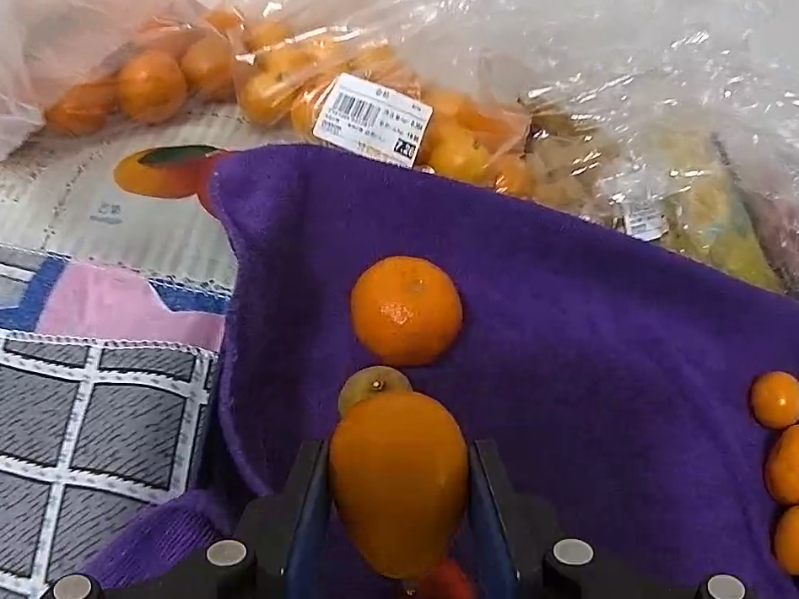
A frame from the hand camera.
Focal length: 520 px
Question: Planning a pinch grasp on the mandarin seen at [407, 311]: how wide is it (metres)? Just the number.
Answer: 0.040

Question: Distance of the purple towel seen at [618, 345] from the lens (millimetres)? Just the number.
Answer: 237

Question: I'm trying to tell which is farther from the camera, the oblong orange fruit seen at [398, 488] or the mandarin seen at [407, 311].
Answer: mandarin

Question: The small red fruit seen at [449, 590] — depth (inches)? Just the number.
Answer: 5.3

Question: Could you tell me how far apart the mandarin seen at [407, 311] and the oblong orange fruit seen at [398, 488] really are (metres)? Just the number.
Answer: 0.087

